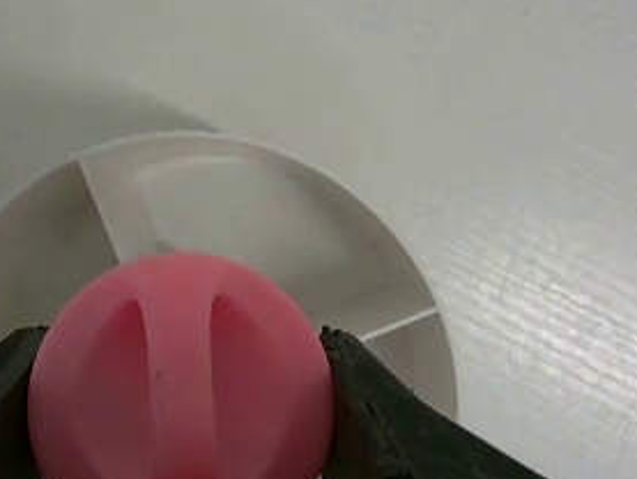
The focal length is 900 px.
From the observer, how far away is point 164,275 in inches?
5.04

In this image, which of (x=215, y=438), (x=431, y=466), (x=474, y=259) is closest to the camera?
(x=431, y=466)

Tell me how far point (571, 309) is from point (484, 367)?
0.123 feet

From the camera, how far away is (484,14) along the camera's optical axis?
332mm

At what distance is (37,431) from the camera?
0.395 ft

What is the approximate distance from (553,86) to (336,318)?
0.12m

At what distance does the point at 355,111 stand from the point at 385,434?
24.3cm

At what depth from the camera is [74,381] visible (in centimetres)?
12.0

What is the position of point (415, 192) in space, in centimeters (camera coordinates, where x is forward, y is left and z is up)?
(33.4, -3.4, 1.7)

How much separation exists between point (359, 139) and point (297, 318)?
206mm

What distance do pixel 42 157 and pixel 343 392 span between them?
24.1 centimetres

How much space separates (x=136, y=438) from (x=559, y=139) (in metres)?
0.25

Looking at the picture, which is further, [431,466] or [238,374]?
[238,374]

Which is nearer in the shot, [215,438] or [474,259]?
[215,438]

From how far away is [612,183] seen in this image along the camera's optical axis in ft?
1.10

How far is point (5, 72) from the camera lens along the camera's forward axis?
1.071ft

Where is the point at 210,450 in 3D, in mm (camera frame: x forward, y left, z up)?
(116, 14, -27)

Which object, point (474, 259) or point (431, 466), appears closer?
point (431, 466)

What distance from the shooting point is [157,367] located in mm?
119

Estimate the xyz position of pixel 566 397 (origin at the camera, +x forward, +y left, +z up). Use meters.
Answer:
(0.339, -0.089, -0.057)

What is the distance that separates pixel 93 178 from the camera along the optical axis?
12.47 inches

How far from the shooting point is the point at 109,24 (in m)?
0.33

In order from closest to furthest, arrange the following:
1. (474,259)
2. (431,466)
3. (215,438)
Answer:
(431,466), (215,438), (474,259)
